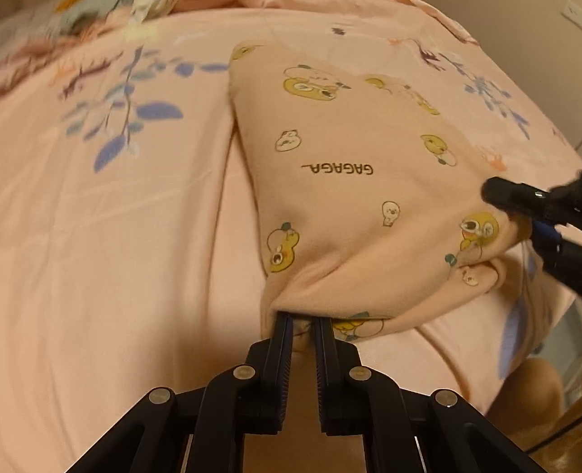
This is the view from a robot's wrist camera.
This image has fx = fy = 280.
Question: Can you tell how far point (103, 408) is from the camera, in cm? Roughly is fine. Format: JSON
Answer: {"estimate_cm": 9}

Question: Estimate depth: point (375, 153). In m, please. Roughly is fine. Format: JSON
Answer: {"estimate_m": 0.13}

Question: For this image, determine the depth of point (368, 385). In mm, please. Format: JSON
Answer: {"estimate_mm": 68}

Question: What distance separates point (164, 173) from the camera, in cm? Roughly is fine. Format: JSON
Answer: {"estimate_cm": 18}

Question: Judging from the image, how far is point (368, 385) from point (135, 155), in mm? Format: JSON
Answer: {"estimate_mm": 209}

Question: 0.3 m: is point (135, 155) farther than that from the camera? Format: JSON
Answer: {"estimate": false}

